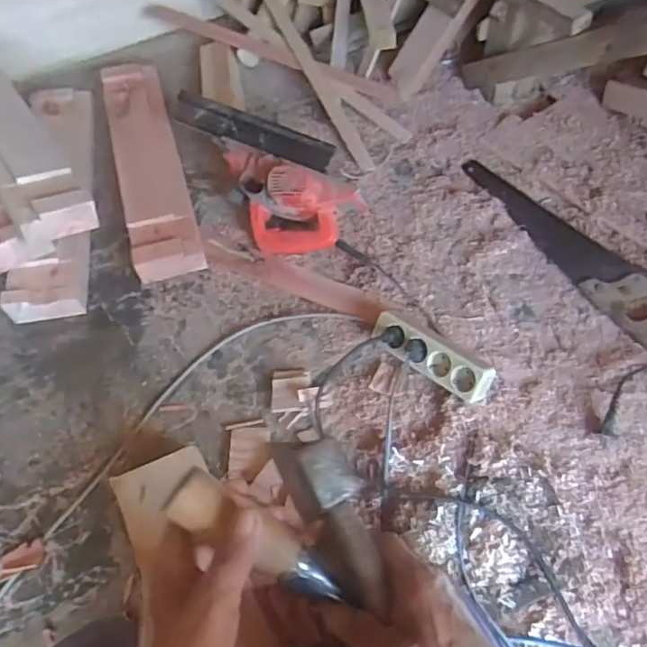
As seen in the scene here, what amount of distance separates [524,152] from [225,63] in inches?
25.53

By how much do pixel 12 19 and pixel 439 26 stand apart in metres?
0.879

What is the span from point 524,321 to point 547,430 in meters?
0.206

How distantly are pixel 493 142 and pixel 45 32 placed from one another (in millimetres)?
969

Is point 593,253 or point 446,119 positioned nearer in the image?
point 593,253

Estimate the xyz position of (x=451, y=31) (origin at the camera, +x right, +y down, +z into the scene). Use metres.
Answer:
(0.267, -0.594, 1.200)

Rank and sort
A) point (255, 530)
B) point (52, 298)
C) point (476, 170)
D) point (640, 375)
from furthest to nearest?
point (476, 170), point (52, 298), point (640, 375), point (255, 530)

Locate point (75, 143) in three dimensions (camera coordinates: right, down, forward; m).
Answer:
(-0.483, -0.349, 1.204)

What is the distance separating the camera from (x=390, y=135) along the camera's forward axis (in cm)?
121.4

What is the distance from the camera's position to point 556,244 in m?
1.023

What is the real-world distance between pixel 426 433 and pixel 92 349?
0.551 m

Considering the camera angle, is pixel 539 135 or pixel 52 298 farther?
pixel 539 135

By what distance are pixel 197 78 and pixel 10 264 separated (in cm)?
57.6

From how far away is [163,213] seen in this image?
1.043 metres

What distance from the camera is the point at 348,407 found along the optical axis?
2.838 ft

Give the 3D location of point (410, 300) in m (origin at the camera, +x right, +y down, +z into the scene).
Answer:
(0.149, -0.038, 0.955)

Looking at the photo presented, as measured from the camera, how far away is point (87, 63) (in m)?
1.354

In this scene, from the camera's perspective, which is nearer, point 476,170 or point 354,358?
point 354,358

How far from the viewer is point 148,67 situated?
4.276 ft

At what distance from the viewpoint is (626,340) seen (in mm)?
904

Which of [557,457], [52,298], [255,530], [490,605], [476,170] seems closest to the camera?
[255,530]

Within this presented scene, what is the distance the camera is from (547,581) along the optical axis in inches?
26.86

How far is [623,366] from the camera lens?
873mm
